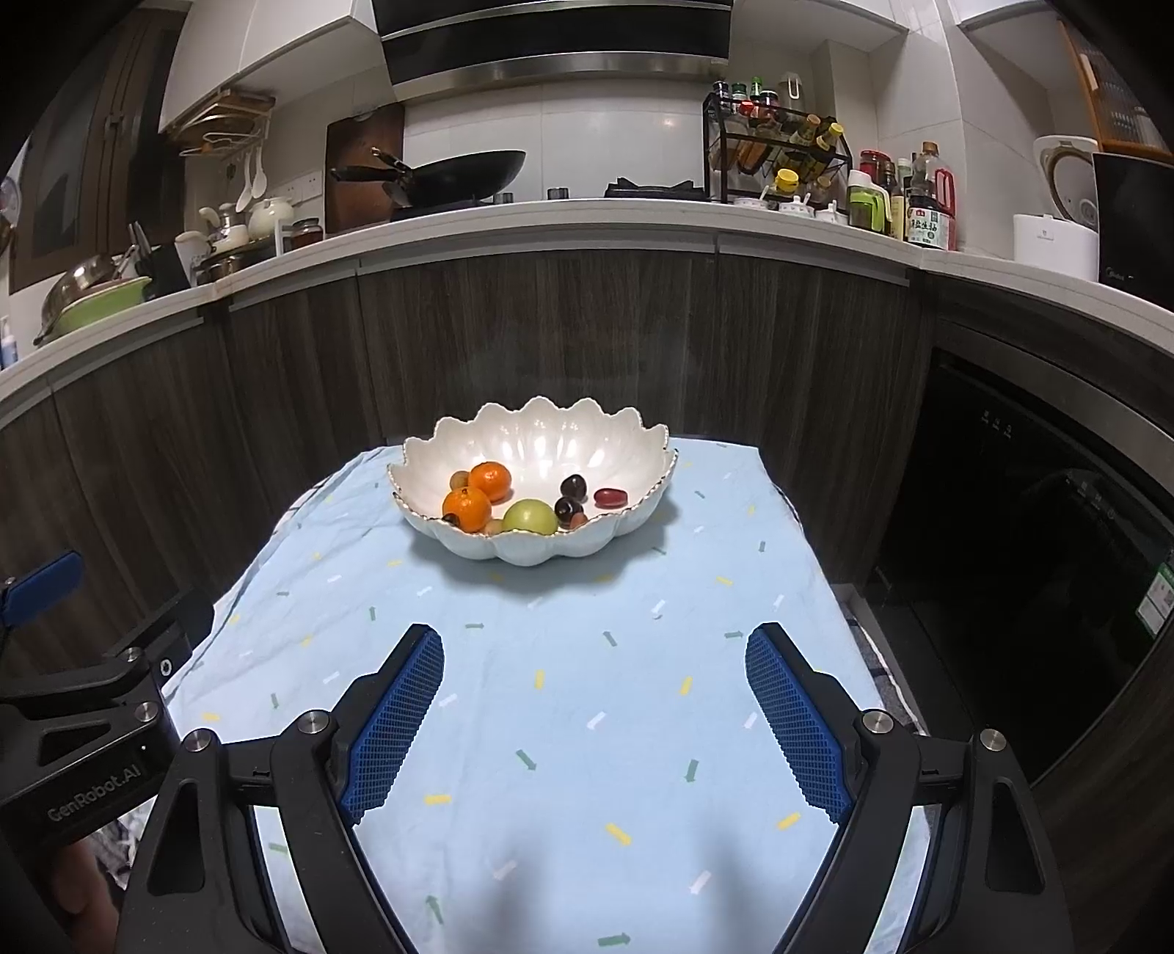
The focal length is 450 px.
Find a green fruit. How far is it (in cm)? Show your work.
Pixel: (527, 514)
Edges: (505, 513), (557, 519)
Size in pixels = √((557 − 505)² + (519 − 513)²) = 52 px
Physical size ≈ 4.4 cm
Depth = focal length × physical size / size in pixels = 450 × 4.4 / 52 = 38.1 cm
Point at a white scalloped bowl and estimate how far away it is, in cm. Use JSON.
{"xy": [544, 442], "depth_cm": 54.3}
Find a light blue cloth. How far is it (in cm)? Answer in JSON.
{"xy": [633, 634], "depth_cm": 32.0}
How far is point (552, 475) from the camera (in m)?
0.523
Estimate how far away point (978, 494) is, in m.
0.501
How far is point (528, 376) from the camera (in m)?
0.715
